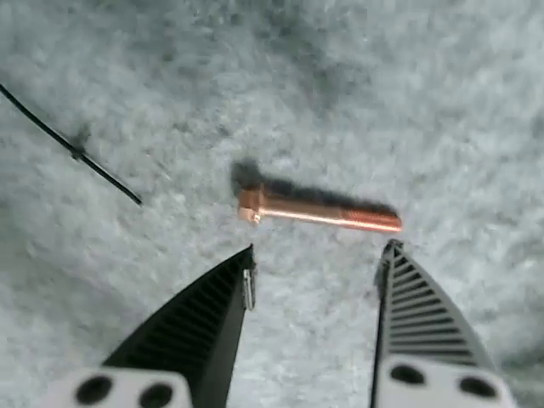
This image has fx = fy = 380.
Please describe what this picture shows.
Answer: The picture shows a copper-coloured bolt lying on a mottled grey surface between the two dark jaws of a gripper, with a thin black strand to the left.
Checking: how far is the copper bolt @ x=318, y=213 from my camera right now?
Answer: Looks like 0.17 metres.
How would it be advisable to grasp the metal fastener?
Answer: It should be gripped gently around its smooth shank, avoiding the threads.
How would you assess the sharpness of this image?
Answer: The image is somewhat soft and lacks fine detail.
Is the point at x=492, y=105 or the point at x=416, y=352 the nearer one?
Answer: The point at x=416, y=352 is closer.
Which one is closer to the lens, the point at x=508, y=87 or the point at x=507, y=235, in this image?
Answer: the point at x=508, y=87
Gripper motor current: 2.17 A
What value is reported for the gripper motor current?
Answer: 2.17 A
